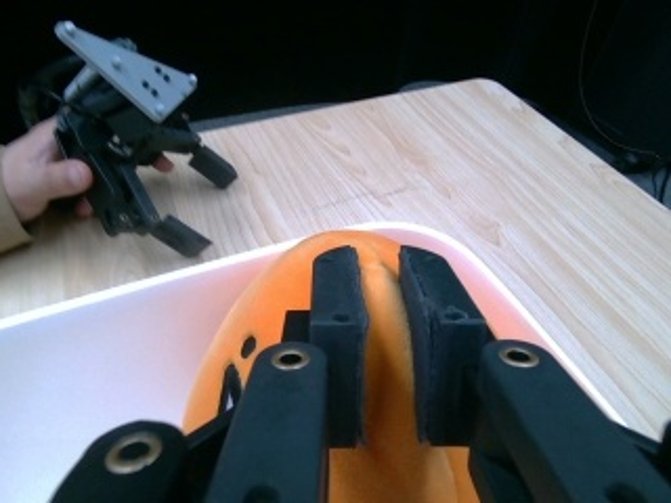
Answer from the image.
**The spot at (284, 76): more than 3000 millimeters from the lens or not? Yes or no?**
no

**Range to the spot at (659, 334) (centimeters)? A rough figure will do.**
Estimated at 33 centimeters.

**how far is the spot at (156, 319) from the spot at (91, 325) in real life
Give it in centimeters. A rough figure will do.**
About 2 centimeters.

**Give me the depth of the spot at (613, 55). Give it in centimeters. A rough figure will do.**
It's about 133 centimeters away.

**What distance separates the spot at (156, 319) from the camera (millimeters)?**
I'd say 168 millimeters.

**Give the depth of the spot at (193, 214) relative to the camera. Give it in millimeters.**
The spot at (193, 214) sits about 398 millimeters away.

